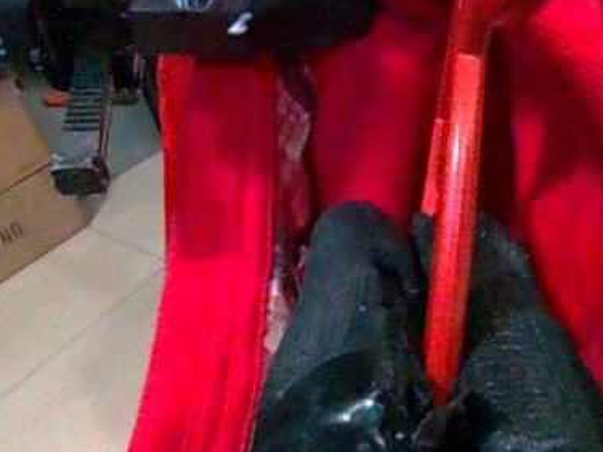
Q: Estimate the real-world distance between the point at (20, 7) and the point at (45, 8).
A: The segment joining the point at (20, 7) and the point at (45, 8) has a length of 0.9 centimeters.
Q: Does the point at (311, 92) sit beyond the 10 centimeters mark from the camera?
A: yes
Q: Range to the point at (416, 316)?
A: From the lens, the point at (416, 316) is about 6.8 centimeters away.
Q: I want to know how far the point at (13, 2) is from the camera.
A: Along the camera's viewing axis, the point at (13, 2) is 16.9 centimeters out.
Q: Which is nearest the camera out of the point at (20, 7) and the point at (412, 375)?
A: Between the point at (20, 7) and the point at (412, 375), the one closer to the camera is the point at (412, 375).
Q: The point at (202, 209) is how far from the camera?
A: As far as I can tell, the point at (202, 209) is 19.6 centimeters from the camera.
